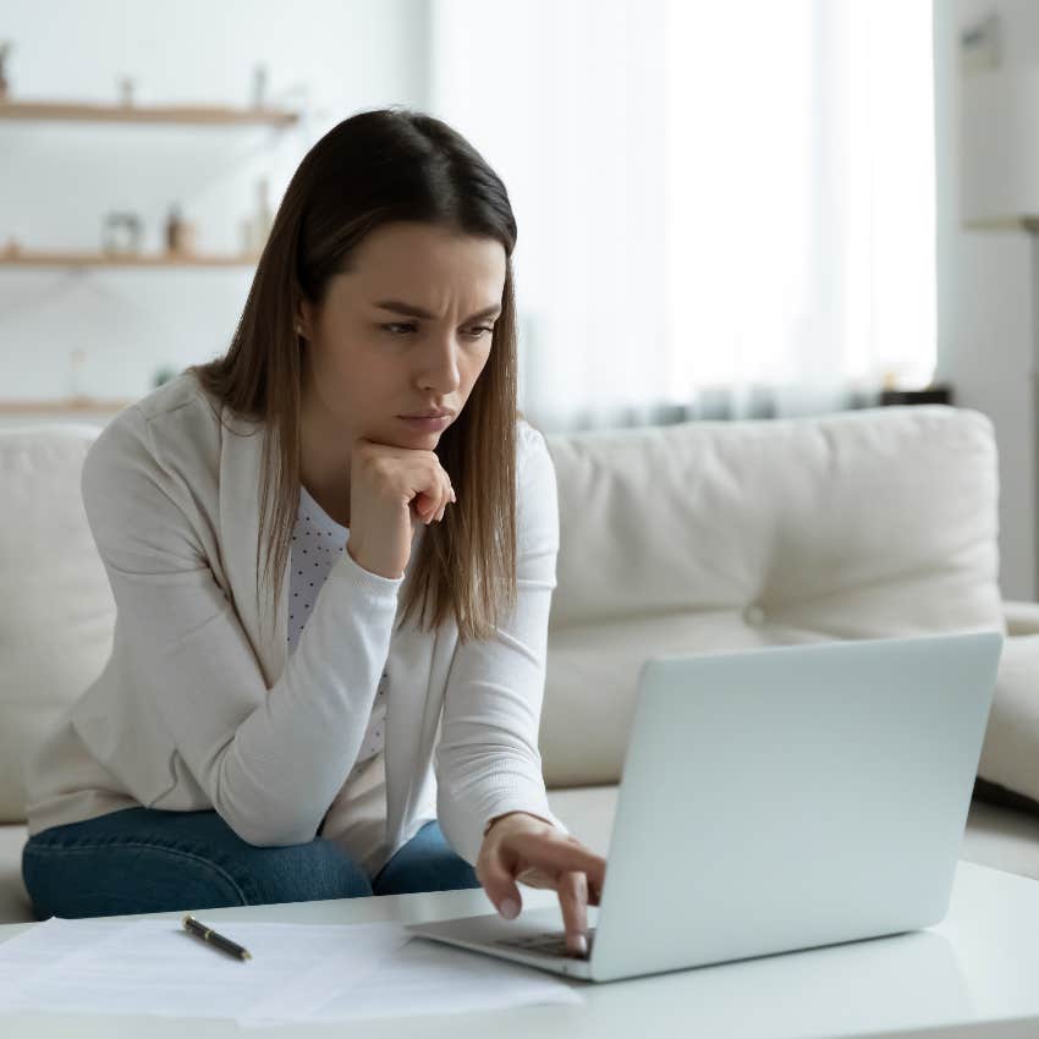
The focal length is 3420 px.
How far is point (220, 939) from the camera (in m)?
2.37
